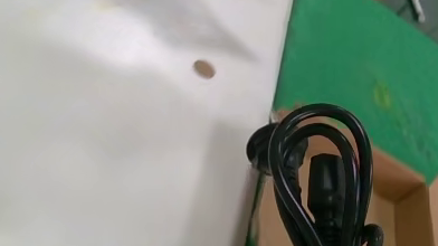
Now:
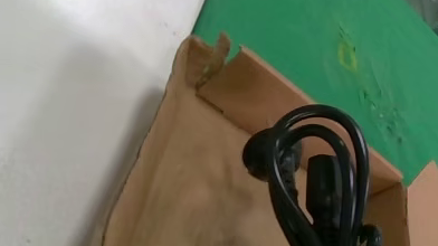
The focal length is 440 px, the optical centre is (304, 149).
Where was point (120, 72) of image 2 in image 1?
[239, 135]
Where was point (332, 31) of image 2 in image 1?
[368, 79]
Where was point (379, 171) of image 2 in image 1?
[403, 177]
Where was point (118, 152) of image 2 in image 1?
[247, 182]
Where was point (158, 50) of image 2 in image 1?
[257, 117]
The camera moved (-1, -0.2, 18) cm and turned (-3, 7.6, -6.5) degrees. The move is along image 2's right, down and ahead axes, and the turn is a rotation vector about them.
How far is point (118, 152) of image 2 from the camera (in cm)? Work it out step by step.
In image 1: (247, 182)
Lens distortion: small
With the camera's turn undone = (247, 182) rotated by (3, -7.6, 6.5) degrees = (184, 149)
Shift in x = 184 - 118 = 66 px
Pixels from centre = 184 - 304 = -120 px
Depth = (focal length · move right - pixels from centre · move ahead) / shift = (440 · (-1) - (-120) · 18) / 66 = (-440 - (-2160)) / 66 = 1720 / 66 = 26.1 cm
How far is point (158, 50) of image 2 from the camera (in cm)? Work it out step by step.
In image 1: (257, 117)
Lens distortion: small
With the camera's turn undone = (257, 117) rotated by (3, -7.6, 6.5) degrees = (202, 84)
Shift in x = 202 - 158 = 44 px
Pixels from centre = 202 - 304 = -102 px
Depth = (focal length · move right - pixels from centre · move ahead) / shift = (440 · (-1) - (-102) · 18) / 44 = (-440 - (-1836)) / 44 = 1396 / 44 = 31.7 cm
